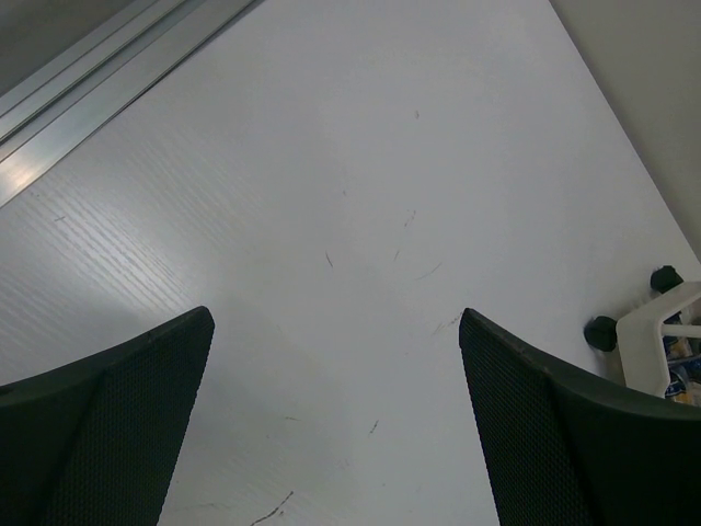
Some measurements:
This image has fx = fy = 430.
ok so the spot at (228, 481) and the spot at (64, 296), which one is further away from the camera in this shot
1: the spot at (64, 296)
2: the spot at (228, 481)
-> 2
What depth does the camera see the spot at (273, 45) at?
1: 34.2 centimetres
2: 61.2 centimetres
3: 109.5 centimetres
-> 1
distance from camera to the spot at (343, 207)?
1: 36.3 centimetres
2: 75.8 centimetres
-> 1
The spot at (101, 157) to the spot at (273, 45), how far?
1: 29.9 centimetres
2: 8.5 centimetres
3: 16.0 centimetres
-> 3
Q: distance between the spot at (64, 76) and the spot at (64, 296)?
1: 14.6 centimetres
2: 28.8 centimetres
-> 1
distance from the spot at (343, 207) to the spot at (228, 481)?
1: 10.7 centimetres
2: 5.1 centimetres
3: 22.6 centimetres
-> 3
